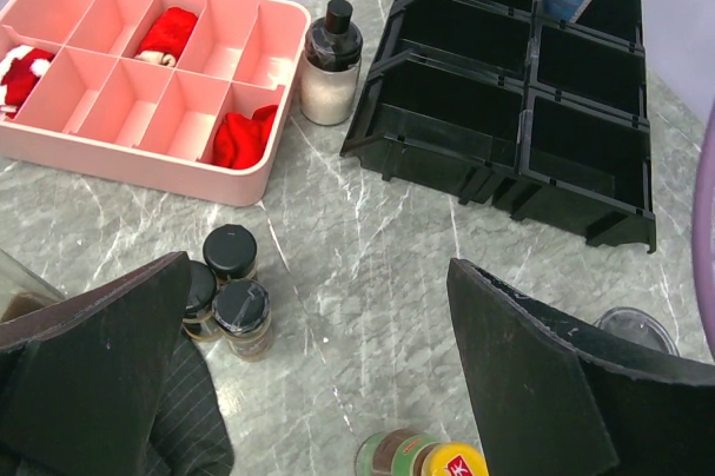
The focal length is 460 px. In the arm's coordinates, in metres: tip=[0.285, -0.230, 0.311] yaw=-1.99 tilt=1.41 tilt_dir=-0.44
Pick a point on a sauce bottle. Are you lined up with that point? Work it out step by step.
Sauce bottle: pixel (456, 470)
Where the gripper would land if it went straight down: (285, 399)
Gap right in the picture ≈ 0.079 m
Gap up in the picture ≈ -0.055 m
Picture right, in the arm's axes = (cos(yaw), sin(yaw)) = (cos(-1.99), sin(-1.99)) = (-0.407, -0.913)
Picture up, in the arm's axes = (-sin(yaw), cos(yaw)) = (0.913, -0.407)
Move = gap right × picture right + gap up × picture up = 0.079 × (-0.407, -0.913) + (-0.055) × (0.913, -0.407) = (-0.082, -0.050) m
Target = tip + move = (0.285, -0.230) + (-0.082, -0.050) = (0.203, -0.280) m
Length of the move = √((-0.082)² + (-0.050)²) = 0.096 m
Lined up (within 0.02 m)? 0.096 ≥ 0.02, so no
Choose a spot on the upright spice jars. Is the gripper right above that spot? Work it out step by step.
Upright spice jars: pixel (240, 305)
Where the gripper would land if it went straight down: (285, 399)
Gap right in the picture ≈ -0.039 m
Gap up in the picture ≈ 0.047 m
Picture right, in the arm's axes = (cos(yaw), sin(yaw)) = (cos(-1.99), sin(-1.99)) = (-0.407, -0.913)
Picture up, in the arm's axes = (-sin(yaw), cos(yaw)) = (0.913, -0.407)
Move = gap right × picture right + gap up × picture up = -0.039 × (-0.407, -0.913) + 0.047 × (0.913, -0.407) = (0.059, 0.016) m
Target = tip + move = (0.285, -0.230) + (0.059, 0.016) = (0.344, -0.214) m
Length of the move = √(0.059² + 0.016²) = 0.061 m
Lined up (within 0.02 m)? 0.061 ≥ 0.02, so no
